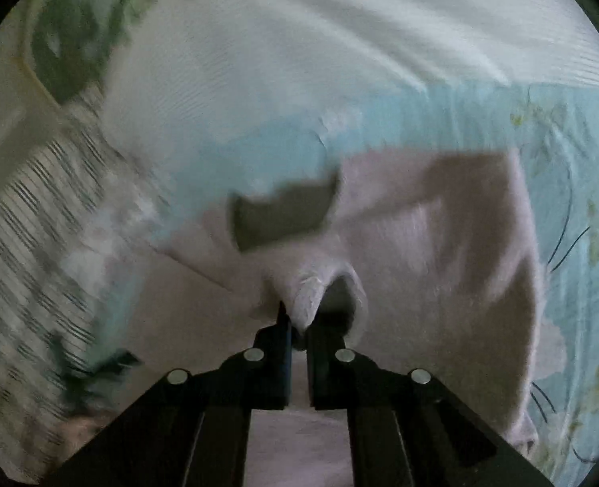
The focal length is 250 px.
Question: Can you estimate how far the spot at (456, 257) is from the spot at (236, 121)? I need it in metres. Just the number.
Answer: 0.377

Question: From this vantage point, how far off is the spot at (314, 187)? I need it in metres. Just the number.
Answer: 0.263

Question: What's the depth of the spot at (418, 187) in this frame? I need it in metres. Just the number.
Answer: 0.187

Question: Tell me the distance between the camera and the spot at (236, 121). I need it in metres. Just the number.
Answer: 0.370

